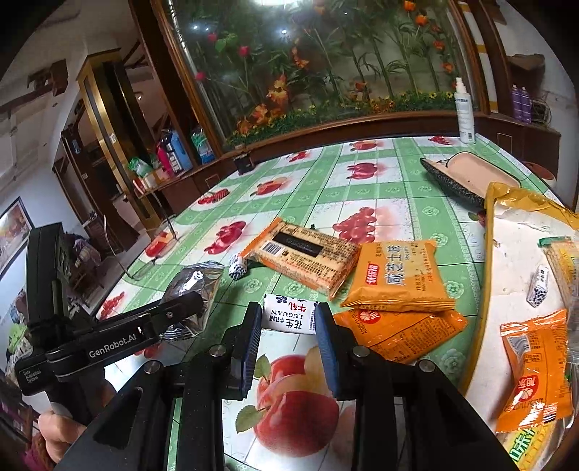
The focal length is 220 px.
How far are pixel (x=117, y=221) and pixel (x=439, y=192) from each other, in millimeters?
Approximately 4057 mm.

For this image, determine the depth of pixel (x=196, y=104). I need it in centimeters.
Looks like 124.0 cm.

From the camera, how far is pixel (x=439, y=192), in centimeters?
About 26.4 cm from the camera.

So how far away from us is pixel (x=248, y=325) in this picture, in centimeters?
The camera is 9.9 cm from pixel (x=248, y=325).

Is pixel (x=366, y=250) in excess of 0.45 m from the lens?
no

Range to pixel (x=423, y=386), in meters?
Depth: 0.054 m.

